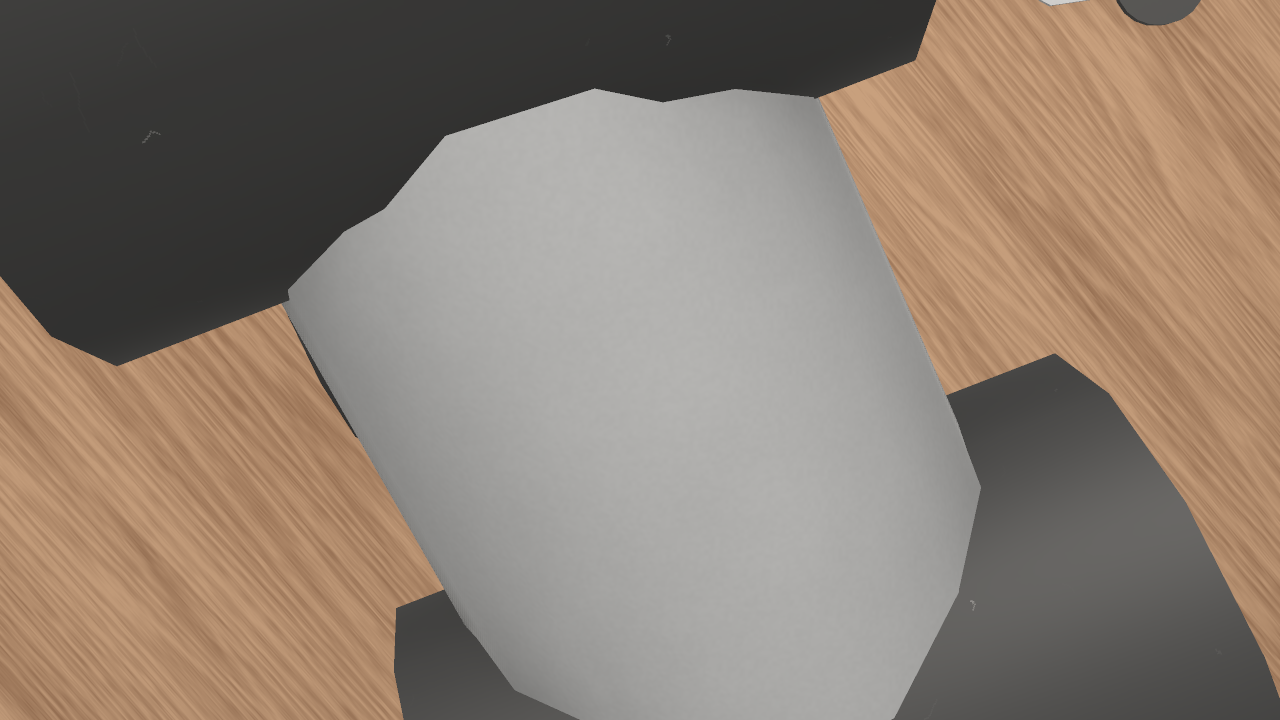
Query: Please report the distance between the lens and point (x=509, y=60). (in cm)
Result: Around 17.4 cm.
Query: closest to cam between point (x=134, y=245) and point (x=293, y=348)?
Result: Point (x=134, y=245).
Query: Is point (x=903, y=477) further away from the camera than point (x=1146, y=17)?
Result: No.
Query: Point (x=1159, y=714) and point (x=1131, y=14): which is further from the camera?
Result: Point (x=1131, y=14).
